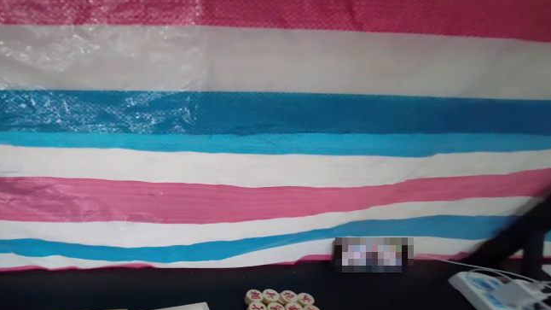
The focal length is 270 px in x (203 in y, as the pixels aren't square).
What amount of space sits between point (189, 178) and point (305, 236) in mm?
268

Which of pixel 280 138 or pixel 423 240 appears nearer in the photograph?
pixel 280 138

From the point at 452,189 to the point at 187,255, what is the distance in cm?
43.3

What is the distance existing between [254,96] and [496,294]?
62.2 cm

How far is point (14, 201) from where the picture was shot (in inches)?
9.57

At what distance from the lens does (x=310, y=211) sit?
38.7 centimetres

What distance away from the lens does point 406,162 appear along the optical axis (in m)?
0.381

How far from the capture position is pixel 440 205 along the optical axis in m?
0.533

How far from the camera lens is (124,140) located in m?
0.249

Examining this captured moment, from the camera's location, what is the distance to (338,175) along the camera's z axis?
1.162 feet

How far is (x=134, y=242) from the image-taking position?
31.0 cm

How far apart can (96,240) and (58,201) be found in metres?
0.086

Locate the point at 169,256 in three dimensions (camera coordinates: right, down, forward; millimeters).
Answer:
(-158, 206, 366)

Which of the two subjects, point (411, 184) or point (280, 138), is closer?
point (280, 138)

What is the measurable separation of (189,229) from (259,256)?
0.685 ft

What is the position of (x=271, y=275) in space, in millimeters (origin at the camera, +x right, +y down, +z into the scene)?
(1, 325, 522)

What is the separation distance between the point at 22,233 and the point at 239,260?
0.351 metres

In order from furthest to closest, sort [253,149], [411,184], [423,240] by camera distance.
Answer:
1. [423,240]
2. [411,184]
3. [253,149]

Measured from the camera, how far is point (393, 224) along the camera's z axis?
1.787 ft

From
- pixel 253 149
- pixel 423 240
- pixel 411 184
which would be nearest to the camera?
pixel 253 149

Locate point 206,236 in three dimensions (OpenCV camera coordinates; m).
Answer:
(-0.090, 0.144, 0.343)

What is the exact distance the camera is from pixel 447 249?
644mm
